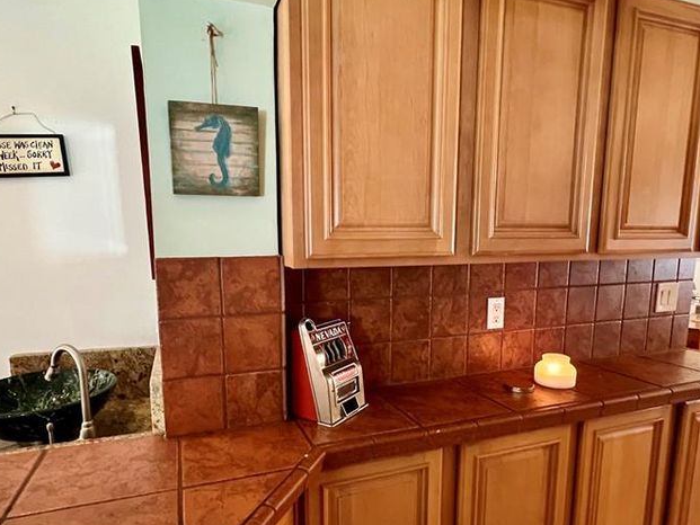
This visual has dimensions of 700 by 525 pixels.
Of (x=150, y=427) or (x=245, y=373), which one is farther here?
(x=150, y=427)

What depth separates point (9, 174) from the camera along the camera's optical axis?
1.67 m

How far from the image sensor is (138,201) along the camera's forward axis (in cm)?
183

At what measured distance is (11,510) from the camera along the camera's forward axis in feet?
2.59

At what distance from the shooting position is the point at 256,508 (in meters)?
0.82

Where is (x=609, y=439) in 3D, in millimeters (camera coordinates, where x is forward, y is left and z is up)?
(1468, -860, -598)

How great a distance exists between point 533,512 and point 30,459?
1464 mm

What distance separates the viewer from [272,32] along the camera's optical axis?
3.88 ft

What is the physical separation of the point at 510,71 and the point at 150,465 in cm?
143

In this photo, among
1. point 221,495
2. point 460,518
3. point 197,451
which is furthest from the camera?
point 460,518

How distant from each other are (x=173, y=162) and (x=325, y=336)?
2.00 feet

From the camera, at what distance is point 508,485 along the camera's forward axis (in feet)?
4.37

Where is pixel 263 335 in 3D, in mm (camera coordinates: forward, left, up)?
(1194, 241, -205)

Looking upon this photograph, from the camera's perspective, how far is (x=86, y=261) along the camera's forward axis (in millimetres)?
1780

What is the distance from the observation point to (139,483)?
90cm

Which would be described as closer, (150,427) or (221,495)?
(221,495)

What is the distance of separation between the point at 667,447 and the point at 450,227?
1.19m

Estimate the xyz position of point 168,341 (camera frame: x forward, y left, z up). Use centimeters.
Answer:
(111, 47, -21)

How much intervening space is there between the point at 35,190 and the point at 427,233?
153 centimetres

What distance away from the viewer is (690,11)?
1.63m

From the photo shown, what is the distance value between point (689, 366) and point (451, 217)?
4.24 ft

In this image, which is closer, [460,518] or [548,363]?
[460,518]

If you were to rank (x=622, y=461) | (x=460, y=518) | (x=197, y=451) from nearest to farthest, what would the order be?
(x=197, y=451), (x=460, y=518), (x=622, y=461)
